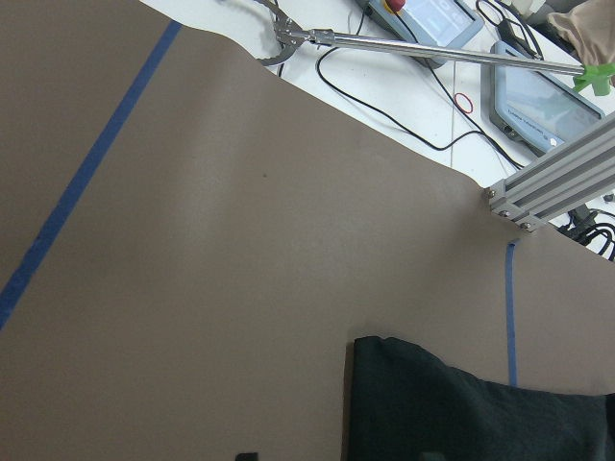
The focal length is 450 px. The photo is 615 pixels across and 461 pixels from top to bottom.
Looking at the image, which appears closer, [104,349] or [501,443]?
[104,349]

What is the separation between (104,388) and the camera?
0.26 m

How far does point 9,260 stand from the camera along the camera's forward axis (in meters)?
0.27

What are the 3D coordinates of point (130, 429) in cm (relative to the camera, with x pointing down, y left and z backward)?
(11.5, 10.4, -26.0)

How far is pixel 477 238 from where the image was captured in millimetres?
467

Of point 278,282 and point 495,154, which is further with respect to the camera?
point 495,154

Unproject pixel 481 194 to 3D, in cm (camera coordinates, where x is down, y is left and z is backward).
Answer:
(-4.3, -19.4, -49.9)

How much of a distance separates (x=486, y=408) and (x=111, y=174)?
1.167ft

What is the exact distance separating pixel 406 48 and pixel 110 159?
0.52m

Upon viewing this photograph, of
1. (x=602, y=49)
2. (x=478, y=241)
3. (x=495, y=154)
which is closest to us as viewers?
(x=478, y=241)

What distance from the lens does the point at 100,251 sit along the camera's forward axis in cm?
29.4

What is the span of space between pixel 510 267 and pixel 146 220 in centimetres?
36.6

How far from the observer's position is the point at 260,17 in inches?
24.33

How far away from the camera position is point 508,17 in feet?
3.25

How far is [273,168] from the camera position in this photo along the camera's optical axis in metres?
0.39

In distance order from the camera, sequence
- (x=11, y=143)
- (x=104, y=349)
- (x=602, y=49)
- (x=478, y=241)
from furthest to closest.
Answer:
(x=602, y=49) → (x=478, y=241) → (x=11, y=143) → (x=104, y=349)

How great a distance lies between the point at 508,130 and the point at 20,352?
777 mm

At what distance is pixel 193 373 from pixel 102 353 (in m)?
0.06

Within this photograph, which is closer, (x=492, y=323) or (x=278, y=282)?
(x=278, y=282)

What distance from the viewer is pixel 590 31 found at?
1.46 metres

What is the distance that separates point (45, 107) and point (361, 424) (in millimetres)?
321

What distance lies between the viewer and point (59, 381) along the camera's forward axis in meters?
0.25

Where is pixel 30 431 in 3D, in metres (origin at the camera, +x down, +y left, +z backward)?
(0.107, 0.149, -0.239)
